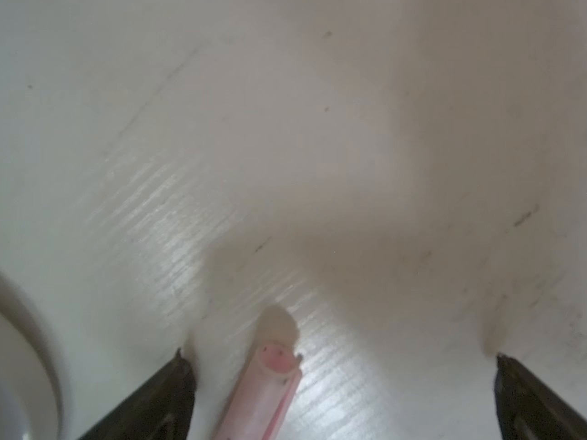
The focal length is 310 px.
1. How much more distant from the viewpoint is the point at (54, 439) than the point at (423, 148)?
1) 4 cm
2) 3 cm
2
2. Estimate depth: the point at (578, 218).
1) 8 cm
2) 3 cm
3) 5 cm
1
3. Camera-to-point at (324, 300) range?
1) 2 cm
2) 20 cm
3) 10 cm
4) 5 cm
3
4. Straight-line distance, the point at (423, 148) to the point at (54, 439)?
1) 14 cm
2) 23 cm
1
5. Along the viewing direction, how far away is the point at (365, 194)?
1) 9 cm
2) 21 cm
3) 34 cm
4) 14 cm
1
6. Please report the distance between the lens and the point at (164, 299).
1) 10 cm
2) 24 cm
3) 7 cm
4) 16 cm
1
